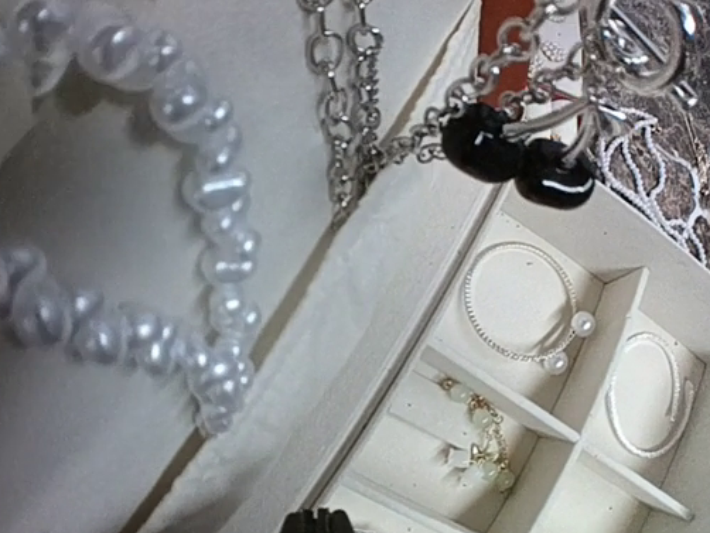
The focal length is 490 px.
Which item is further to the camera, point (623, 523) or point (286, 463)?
point (623, 523)

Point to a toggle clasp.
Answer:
[637, 20]

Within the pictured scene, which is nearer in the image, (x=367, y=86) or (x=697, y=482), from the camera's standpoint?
(x=367, y=86)

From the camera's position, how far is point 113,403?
0.060 meters

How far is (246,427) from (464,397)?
11.8 cm

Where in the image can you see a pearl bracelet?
[215,191]

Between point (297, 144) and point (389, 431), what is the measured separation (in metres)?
0.145

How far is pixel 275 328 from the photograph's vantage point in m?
0.099

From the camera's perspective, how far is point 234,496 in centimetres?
11.1

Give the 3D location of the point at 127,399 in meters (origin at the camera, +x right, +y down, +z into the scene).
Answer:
(-0.032, 0.019, 0.062)

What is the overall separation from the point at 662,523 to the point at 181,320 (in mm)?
237

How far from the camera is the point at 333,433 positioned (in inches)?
5.45

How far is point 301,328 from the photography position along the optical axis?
10.6 cm

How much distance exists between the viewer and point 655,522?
0.183m

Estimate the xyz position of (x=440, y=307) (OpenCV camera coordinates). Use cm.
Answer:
(2.9, 1.4, 16.2)

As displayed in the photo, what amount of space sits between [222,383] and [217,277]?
0.019 metres

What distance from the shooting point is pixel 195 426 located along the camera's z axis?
82 mm

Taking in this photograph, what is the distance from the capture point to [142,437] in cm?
6.9

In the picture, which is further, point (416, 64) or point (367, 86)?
point (416, 64)
